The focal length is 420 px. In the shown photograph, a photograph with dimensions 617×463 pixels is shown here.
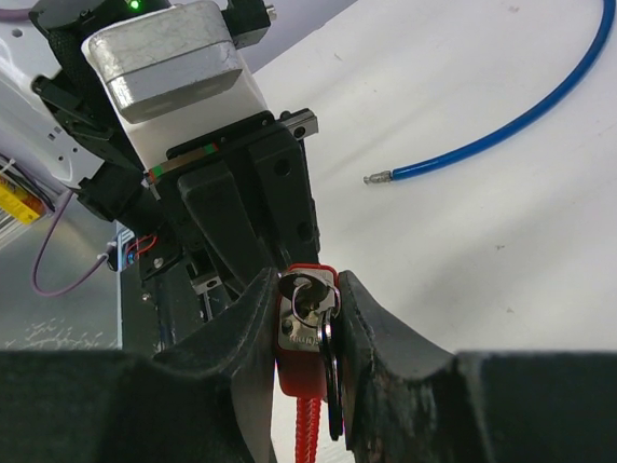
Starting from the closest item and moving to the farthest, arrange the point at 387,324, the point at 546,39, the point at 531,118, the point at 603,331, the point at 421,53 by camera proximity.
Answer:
1. the point at 387,324
2. the point at 603,331
3. the point at 531,118
4. the point at 546,39
5. the point at 421,53

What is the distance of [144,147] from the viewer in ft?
0.561

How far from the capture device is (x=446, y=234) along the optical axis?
1.356 ft

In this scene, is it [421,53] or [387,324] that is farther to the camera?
[421,53]

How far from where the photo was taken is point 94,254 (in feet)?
2.256

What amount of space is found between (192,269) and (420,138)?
0.349 metres

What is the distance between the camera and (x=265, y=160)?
0.566ft

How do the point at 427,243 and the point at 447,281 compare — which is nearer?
the point at 447,281

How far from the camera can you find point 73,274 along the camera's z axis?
2.240 ft

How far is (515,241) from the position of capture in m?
0.377

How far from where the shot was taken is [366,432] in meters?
0.079

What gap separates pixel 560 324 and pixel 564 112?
0.227m

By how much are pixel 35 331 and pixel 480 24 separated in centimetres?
78.7

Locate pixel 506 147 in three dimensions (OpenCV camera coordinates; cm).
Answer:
(20.6, -8.8, 43.6)

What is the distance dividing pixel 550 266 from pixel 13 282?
2.785 ft

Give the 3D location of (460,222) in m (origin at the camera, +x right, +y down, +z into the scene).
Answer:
(0.148, -0.009, 0.412)

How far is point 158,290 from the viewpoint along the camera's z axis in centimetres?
56.2

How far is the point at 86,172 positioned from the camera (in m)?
0.511

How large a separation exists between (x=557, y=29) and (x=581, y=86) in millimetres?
108

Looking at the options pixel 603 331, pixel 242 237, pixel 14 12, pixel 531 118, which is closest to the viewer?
pixel 242 237

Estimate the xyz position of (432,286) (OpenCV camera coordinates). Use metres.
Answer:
(0.114, 0.051, 0.391)

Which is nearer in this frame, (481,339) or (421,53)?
(481,339)

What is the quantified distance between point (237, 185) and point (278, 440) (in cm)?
28.6
